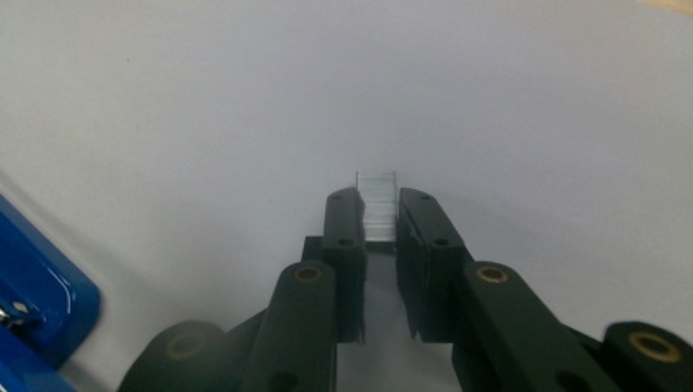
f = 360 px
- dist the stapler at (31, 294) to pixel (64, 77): 9.3 cm
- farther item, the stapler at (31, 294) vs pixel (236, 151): pixel (236, 151)
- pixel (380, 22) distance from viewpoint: 15.1 cm
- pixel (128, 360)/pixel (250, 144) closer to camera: pixel (128, 360)
